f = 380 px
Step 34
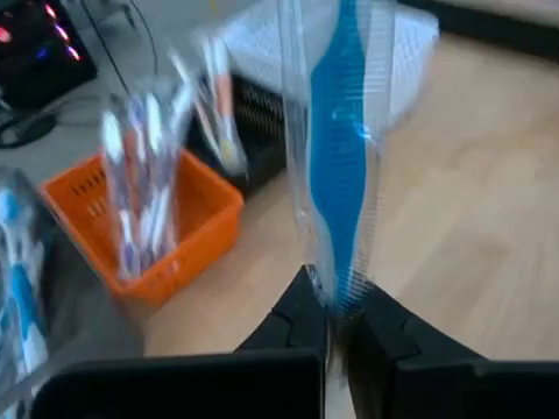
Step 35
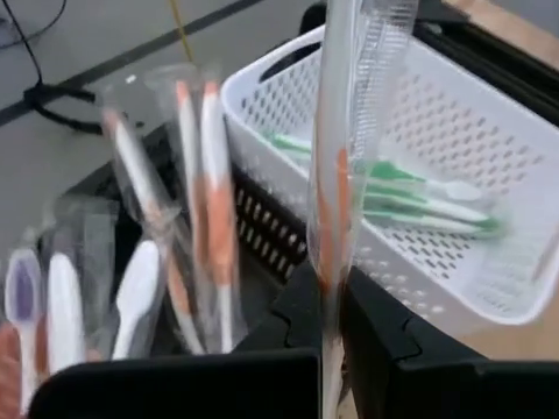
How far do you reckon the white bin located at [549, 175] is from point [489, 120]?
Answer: 5.1 cm
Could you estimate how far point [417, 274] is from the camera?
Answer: 16.5 cm
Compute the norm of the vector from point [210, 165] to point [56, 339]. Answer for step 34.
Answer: 18.5 cm
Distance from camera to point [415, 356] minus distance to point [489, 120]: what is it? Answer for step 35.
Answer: -18.8 cm
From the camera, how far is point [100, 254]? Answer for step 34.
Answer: 29.0 cm
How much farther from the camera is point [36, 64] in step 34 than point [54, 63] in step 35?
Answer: 58.0 cm
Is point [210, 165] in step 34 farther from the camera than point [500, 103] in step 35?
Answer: yes
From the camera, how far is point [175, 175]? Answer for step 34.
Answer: 32.2 cm
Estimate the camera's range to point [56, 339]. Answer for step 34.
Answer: 29.8 cm
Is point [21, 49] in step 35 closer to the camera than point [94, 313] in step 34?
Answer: no
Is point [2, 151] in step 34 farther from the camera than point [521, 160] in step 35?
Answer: yes
